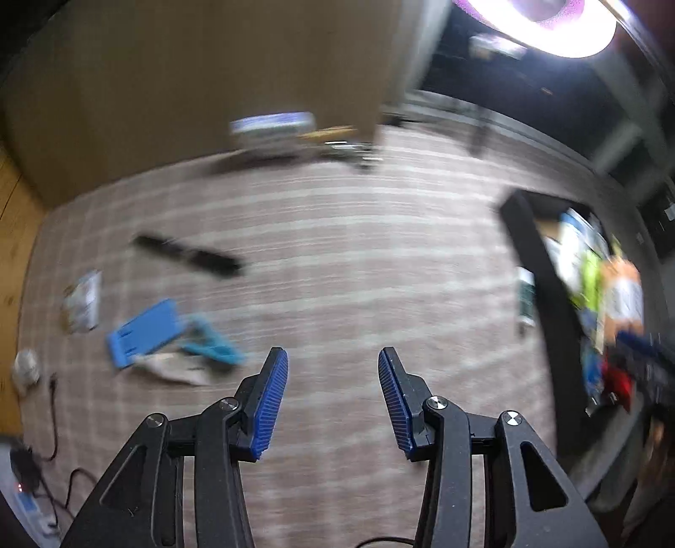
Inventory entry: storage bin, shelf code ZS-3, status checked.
<question>I want the one farther from the camera, the surface at (171,179) or the surface at (399,129).</question>
<answer>The more distant is the surface at (399,129).</answer>
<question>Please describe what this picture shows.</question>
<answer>The picture shows two black gripper fingers with blue pads above a striped, cloth-like surface on which several small objects are scattered, with a black bin of assorted items at the right.</answer>
<question>distance camera the tan wood panel located at (202,84)</question>
<answer>About 20.5 centimetres.</answer>
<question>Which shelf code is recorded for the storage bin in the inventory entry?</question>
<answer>The recorded shelf code is ZS-3.</answer>
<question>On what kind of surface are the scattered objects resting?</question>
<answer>A striped, cloth-like surface.</answer>
